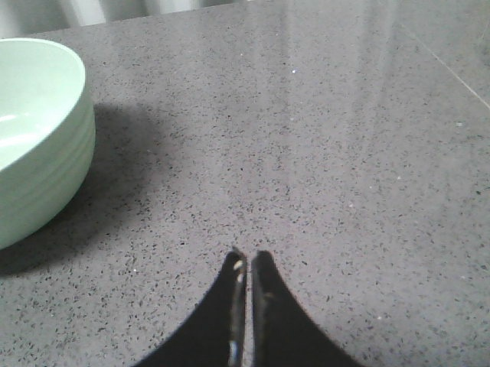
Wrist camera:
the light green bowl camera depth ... 34.5 centimetres
